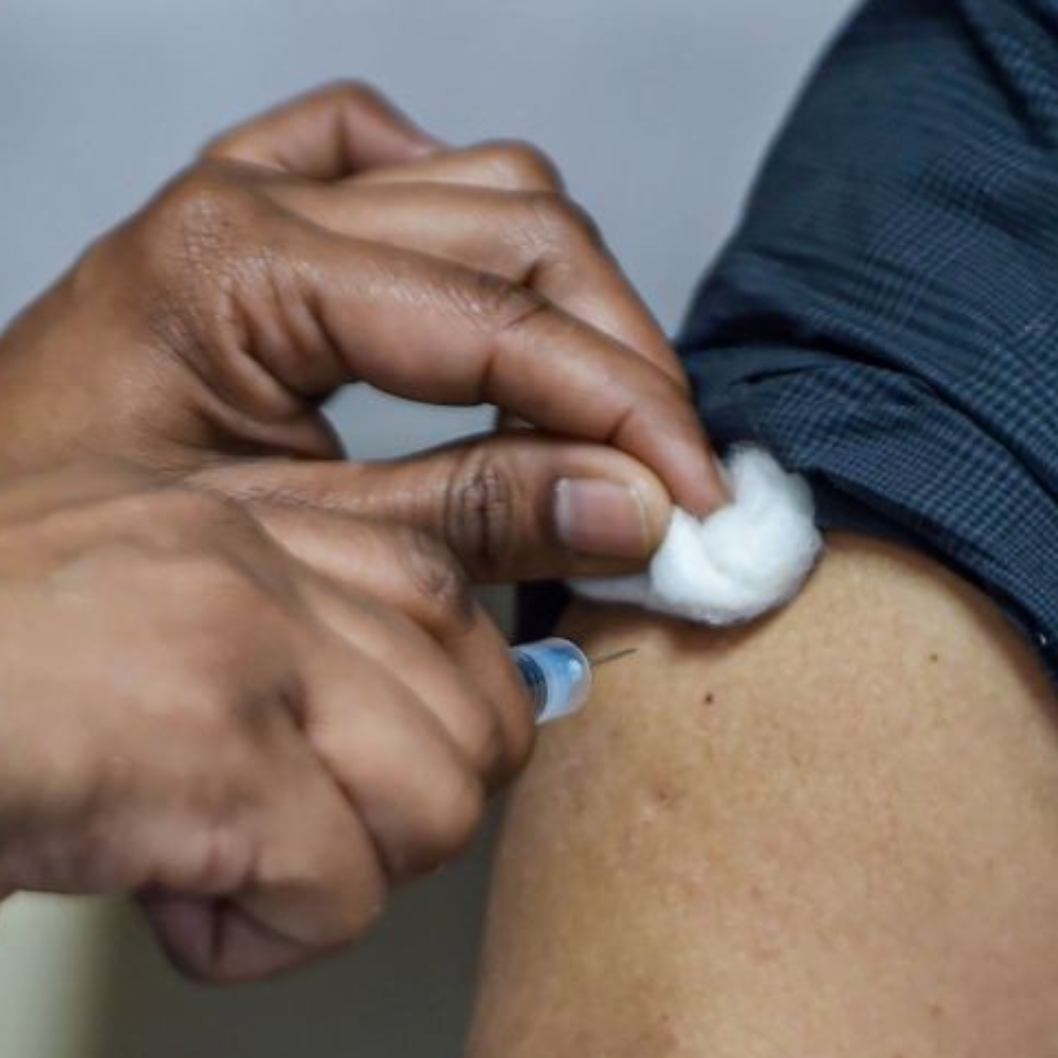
the syringe at [557, 675] depth: 16.3 inches
depth at the cotton ball at [728, 550]: 16.3 inches
the spot at pixel [774, 266] depth from viewpoint: 17.5 inches
the spot at pixel [715, 421] depth (from camera): 17.0 inches
